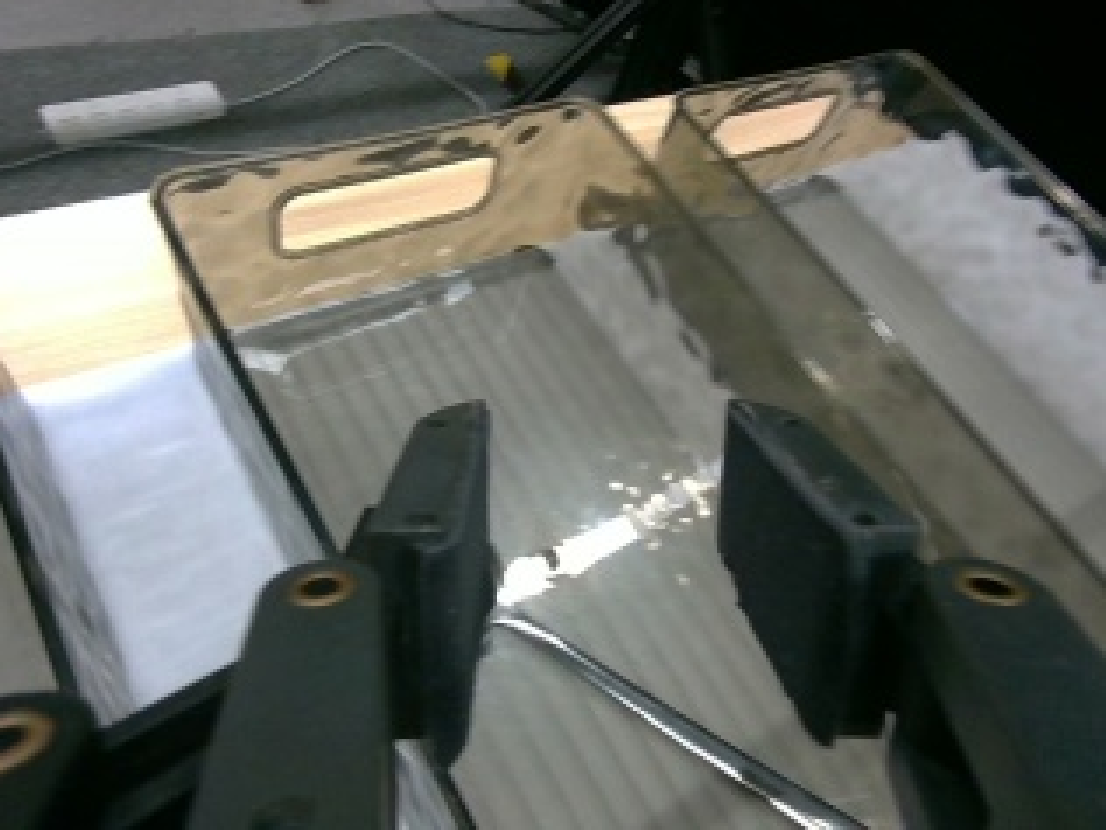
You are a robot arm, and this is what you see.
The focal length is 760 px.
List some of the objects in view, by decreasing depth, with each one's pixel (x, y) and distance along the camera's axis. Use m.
1. white power strip: [127, 113]; 1.187 m
2. transparent gray plastic bin: [530, 264]; 0.328 m

